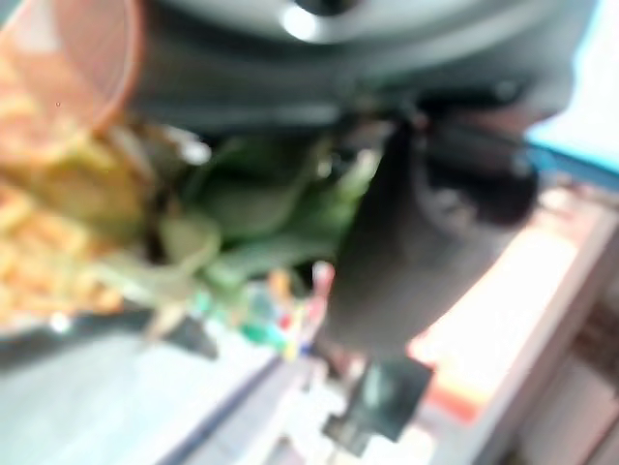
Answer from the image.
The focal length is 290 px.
Taking point 409,284 as the reference, how far behind it is point 149,234 in depth? Answer in a sentence. Answer: Seen from the camera, point 149,234 lies further off than point 409,284 by about 1.2 inches.
So how far away from us is point 95,267 in this picture? Answer in a sentence. Answer: In camera coordinates, point 95,267 has a depth of 3.6 inches.
Can you estimate how far point 409,284 is from point 391,330? Answer in a sentence. Answer: Point 409,284 lies at a distance from point 391,330 of about 0.8 inches.
How far into the scene is point 13,46, counting from the camera? Answer in a sentence. Answer: Point 13,46 has a depth from the camera of 3.4 inches.
How far is point 148,153 from where the picture was taken? Answer in a sentence. Answer: The depth of point 148,153 is 3.8 inches.
